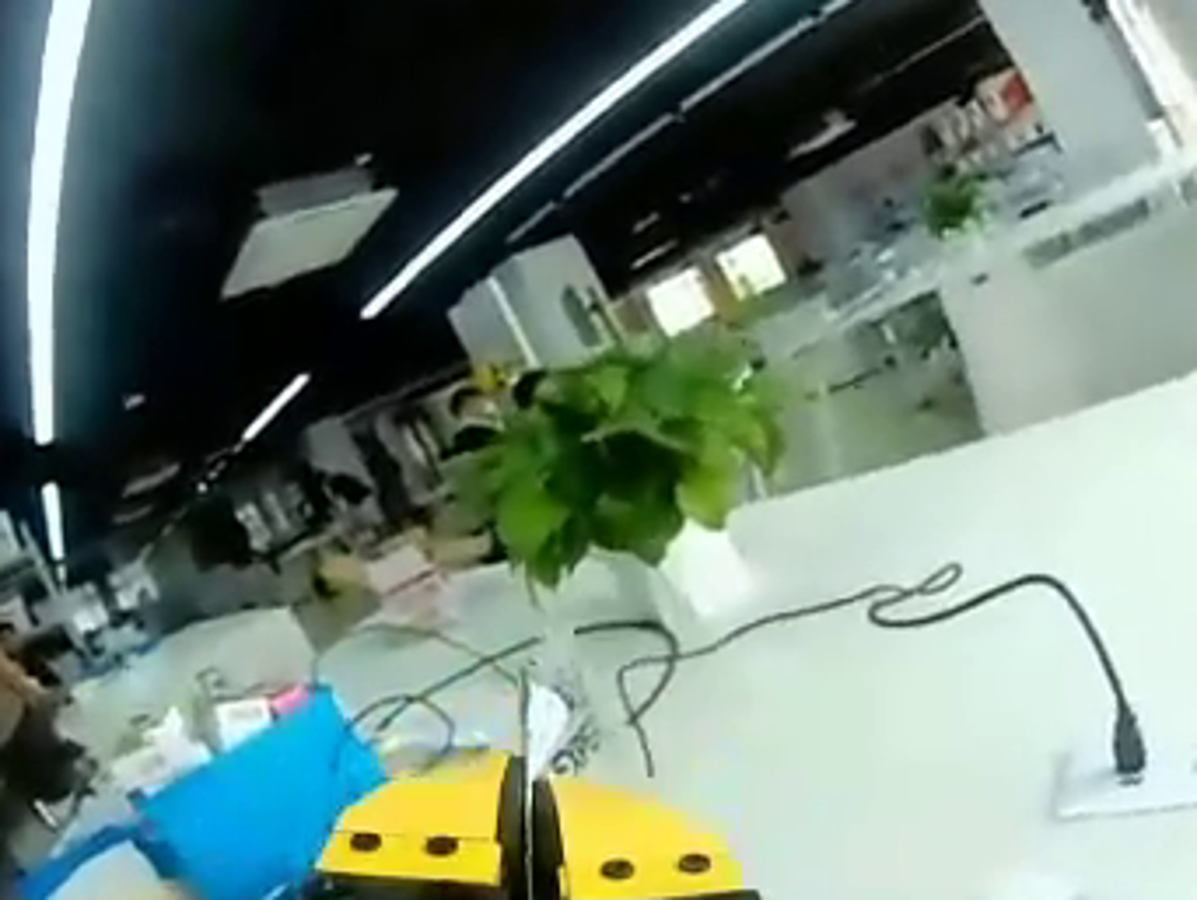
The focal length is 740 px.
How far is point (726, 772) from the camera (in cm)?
48.1
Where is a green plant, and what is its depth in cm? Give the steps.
Pixel: (638, 439)
Opposite edges: (494, 526), (763, 377)
Span in the image = sqrt((763 - 494)^2 + (526 - 377)^2) = 308 px
Actual span: about 31.6 cm
Depth = focal length * actual span / span in the image = 740 * 31.6 / 308 = 75.9 cm
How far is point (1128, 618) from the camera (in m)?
0.368
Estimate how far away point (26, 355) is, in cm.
349.6
